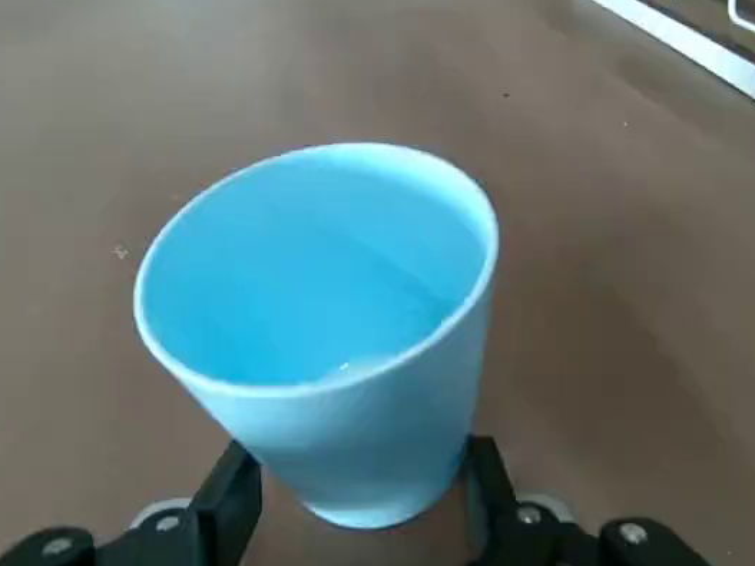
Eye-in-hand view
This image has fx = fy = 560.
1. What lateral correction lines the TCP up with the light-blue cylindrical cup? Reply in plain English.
The lateral offset of the light-blue cylindrical cup from the gripper fingertips is 1.4 cm left.
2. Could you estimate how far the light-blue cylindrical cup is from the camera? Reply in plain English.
From the viewpoint of this photo, the light-blue cylindrical cup is 15.0 cm away.
